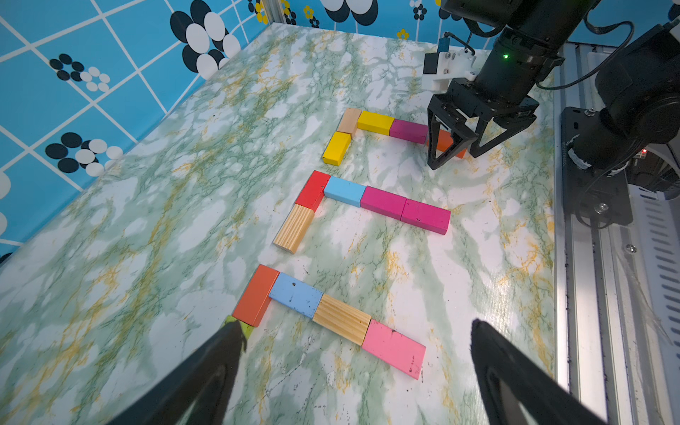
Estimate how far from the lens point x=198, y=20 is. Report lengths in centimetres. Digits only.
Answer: 54.6
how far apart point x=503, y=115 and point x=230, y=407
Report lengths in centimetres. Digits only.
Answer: 41.9
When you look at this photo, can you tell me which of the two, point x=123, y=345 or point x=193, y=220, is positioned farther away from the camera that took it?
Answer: point x=193, y=220
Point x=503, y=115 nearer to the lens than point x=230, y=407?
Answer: no
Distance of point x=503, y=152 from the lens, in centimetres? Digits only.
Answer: 37.8
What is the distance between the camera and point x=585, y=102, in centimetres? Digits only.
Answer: 42.1
